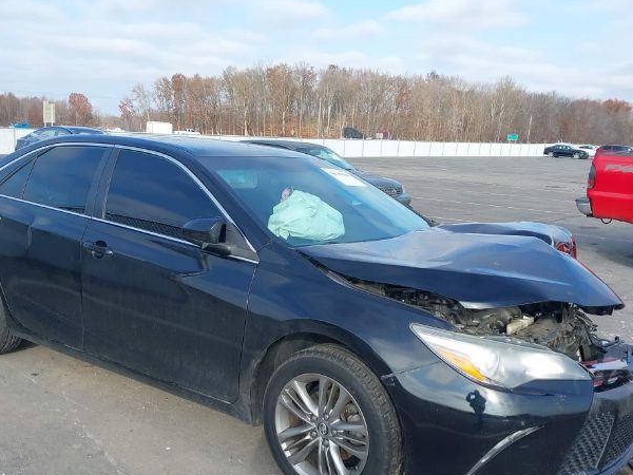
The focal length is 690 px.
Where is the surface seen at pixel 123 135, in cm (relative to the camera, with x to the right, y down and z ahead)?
(-126, -66, 449)

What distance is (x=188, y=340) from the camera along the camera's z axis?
3.62m

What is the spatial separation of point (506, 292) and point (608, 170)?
8042 millimetres

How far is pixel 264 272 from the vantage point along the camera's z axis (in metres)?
3.40

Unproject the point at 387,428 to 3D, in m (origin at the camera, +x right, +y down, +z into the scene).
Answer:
(0.31, 0.83, 2.97)

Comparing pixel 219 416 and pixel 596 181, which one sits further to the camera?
pixel 596 181

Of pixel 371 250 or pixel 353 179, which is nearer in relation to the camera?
pixel 371 250

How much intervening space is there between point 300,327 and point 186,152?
55.9 inches

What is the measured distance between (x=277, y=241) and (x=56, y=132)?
19.5 metres

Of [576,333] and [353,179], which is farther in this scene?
[353,179]

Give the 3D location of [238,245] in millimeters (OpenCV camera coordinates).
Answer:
(-398, 41, 3515)

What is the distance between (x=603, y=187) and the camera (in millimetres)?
10266

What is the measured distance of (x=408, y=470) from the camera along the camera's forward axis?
2982mm

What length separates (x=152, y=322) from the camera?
377 cm

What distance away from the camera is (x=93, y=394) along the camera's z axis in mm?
4348

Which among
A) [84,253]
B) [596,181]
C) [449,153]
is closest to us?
[84,253]

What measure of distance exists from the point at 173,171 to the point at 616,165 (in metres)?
8.11

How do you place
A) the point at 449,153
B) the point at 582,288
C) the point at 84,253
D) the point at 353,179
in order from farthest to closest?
the point at 449,153 → the point at 353,179 → the point at 84,253 → the point at 582,288

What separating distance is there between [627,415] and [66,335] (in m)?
3.19

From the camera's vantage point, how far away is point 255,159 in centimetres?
427

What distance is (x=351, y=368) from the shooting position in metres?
3.04

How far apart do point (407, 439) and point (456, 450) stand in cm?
21

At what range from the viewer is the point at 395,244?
3.87 metres
